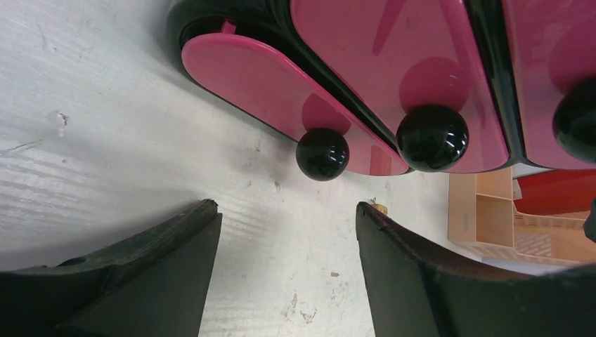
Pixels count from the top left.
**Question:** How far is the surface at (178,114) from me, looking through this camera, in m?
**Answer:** The range from the camera to the surface at (178,114) is 0.144 meters.

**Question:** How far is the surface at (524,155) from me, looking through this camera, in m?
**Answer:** The range from the camera to the surface at (524,155) is 0.170 meters.

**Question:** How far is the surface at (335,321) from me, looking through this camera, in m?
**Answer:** The range from the camera to the surface at (335,321) is 0.240 meters.

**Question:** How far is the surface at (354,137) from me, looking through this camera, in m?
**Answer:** The range from the camera to the surface at (354,137) is 0.178 meters.

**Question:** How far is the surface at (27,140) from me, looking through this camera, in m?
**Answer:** The range from the camera to the surface at (27,140) is 0.101 meters.

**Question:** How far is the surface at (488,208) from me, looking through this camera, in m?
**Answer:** The range from the camera to the surface at (488,208) is 0.524 meters.

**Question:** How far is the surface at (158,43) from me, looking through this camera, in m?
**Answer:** Looking through the camera, the surface at (158,43) is about 0.137 meters away.

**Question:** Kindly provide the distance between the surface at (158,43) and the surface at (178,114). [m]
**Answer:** The surface at (158,43) and the surface at (178,114) sit about 0.032 meters from each other.

